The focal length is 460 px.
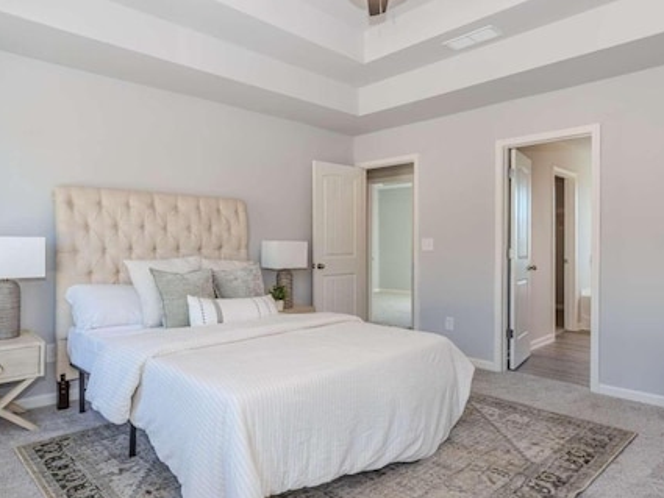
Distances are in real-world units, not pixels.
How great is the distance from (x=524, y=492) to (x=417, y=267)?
2.98m

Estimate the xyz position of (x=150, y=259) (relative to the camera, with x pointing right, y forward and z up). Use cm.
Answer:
(-140, 350, -8)

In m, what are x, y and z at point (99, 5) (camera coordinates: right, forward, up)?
(-1.52, 2.94, 1.59)

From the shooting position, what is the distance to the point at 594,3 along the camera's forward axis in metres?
3.15

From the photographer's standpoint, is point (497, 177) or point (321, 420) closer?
point (321, 420)

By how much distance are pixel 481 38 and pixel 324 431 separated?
309cm

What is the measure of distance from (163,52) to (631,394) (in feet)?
14.3

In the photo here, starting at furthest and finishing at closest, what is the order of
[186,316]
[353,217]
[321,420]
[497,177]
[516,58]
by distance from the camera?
[353,217] → [497,177] → [516,58] → [186,316] → [321,420]

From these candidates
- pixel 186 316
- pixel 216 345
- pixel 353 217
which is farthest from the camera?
pixel 353 217

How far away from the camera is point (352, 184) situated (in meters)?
5.39

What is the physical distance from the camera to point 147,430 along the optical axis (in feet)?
7.27

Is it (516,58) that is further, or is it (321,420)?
(516,58)

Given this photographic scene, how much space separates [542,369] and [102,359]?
392 centimetres

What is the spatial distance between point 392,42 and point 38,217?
3.08 meters

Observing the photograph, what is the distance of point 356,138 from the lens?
222 inches

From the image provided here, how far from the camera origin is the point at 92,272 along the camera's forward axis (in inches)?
132

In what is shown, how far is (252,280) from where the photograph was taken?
3.61 m

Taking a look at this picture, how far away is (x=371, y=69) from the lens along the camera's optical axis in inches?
167

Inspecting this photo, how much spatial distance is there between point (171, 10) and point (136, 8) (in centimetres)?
23

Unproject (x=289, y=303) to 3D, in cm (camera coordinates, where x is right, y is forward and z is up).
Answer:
(-42, 454, -53)

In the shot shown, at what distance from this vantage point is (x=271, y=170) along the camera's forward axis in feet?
15.5

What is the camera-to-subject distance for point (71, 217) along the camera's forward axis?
3260 mm

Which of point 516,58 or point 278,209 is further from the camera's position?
point 278,209
